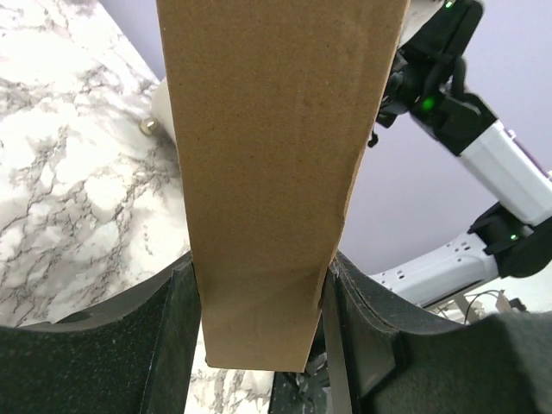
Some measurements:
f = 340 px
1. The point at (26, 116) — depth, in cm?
About 35 cm.
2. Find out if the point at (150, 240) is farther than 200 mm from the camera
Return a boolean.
true
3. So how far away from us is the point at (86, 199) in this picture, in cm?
Looks like 36 cm.
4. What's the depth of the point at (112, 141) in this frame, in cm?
I'd say 46 cm.
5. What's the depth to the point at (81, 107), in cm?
It's roughly 44 cm from the lens.
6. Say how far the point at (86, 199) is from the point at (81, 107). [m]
The distance is about 0.16 m.
